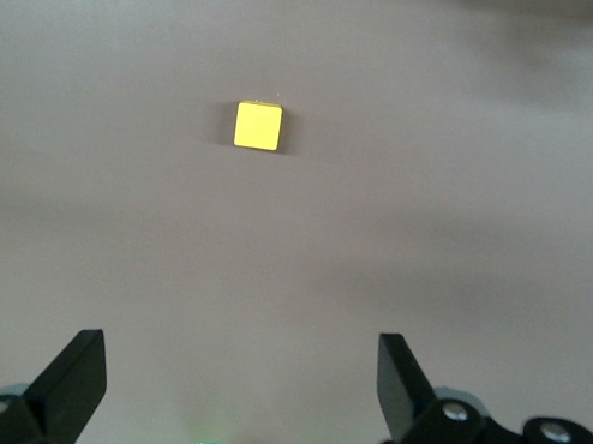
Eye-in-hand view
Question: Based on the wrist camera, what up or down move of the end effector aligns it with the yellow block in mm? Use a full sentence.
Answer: Viewed through the wrist-mounted camera, the yellow block is displaced vertically from the gripper's boresight by 81 millimetres up.

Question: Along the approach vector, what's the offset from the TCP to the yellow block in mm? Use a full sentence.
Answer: Moving straight along its axis, the tool tip reaches the level of the yellow block after 379 millimetres.

